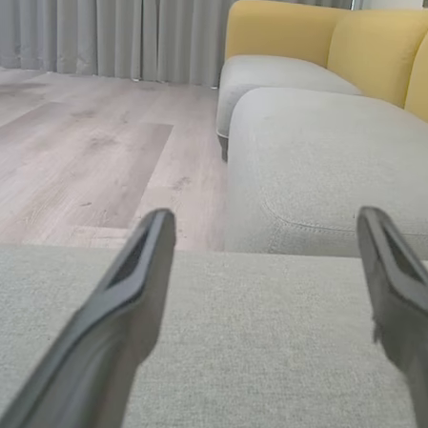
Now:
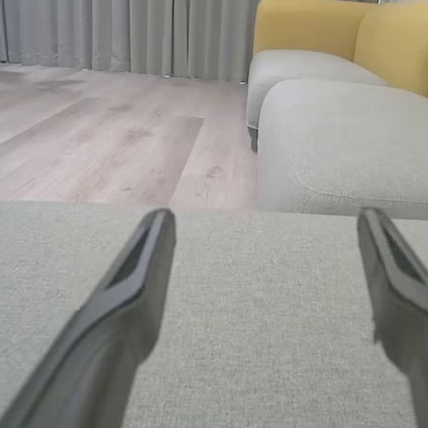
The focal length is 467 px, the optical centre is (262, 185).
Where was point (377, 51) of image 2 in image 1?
[351, 59]
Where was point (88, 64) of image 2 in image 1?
[52, 66]
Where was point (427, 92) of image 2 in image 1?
[402, 103]
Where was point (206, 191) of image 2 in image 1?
[172, 205]
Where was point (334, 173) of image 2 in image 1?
[307, 200]
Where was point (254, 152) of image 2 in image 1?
[224, 162]
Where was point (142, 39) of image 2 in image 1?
[110, 41]
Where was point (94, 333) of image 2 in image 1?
on the gripper
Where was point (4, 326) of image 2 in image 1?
out of view
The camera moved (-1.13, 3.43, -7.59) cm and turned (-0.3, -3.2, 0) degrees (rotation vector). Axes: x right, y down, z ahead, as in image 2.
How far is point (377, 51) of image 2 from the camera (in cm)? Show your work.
Match in image 1: (351, 59)
Lens distortion: small
Corrected for the turn = (351, 59) rotated by (0.3, 3.2, 0) degrees = (378, 55)
Parallax in y = 55 − 51 = 4 px, too small to triangulate
Estimated depth ≈ 230.5 cm
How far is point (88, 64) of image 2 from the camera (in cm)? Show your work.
Match in image 1: (52, 66)
Lens distortion: small
Corrected for the turn = (52, 66) rotated by (0.3, 3.2, 0) degrees = (82, 66)
Parallax in x = 82 − 88 = -6 px, too small to triangulate
Estimated depth ≈ 357.2 cm
